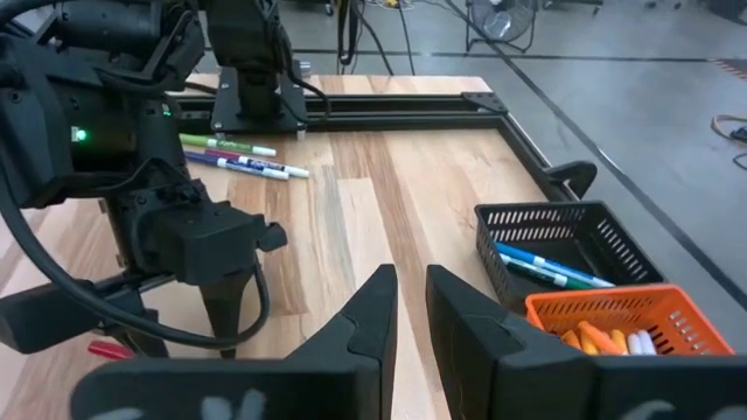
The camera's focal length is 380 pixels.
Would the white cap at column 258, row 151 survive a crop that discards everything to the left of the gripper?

no

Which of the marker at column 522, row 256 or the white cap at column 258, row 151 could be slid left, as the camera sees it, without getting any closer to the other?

the white cap

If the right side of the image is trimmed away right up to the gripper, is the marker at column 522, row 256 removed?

yes

